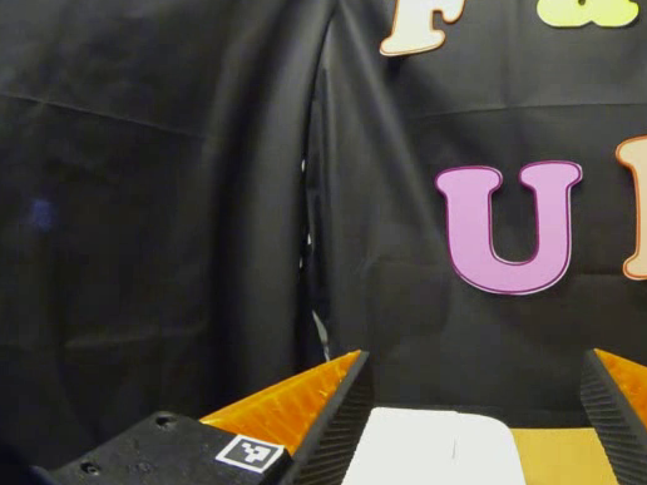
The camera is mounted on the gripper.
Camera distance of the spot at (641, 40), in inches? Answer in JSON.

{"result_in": 18.9}

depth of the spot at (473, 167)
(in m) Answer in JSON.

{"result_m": 0.720}

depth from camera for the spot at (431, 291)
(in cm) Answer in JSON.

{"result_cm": 77.0}

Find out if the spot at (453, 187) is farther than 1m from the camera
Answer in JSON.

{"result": false}

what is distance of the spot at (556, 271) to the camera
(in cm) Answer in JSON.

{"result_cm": 62.5}

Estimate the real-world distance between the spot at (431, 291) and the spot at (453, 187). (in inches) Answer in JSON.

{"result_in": 9.4}

